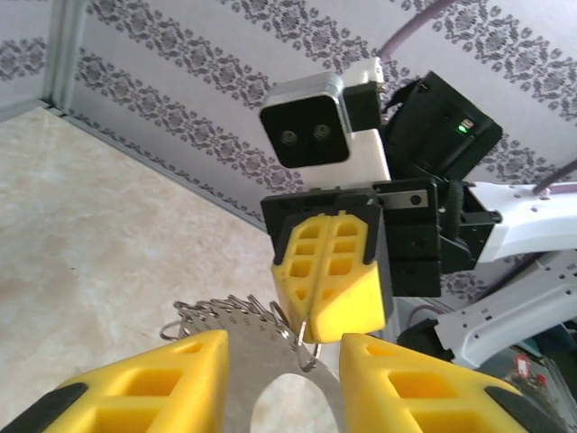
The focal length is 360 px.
Q1. Which object, the point at (x=508, y=103) or the point at (x=482, y=256), has more distance to the camera?
A1. The point at (x=508, y=103) is the farther one.

Q2. Give me the range from the camera to the point at (x=350, y=235). Use mm. A rough figure will do.
A2. Maybe 178 millimeters.

Q3. delta depth the point at (x=494, y=89) vs the point at (x=290, y=111) in mm? A rough figure will do.
A3. The gap is 407 millimeters.

